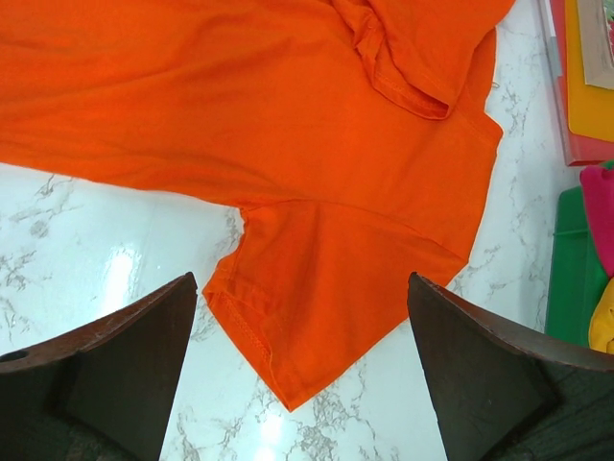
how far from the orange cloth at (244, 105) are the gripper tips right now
The distance from the fingertips to the orange cloth at (244, 105) is 22.0 cm.

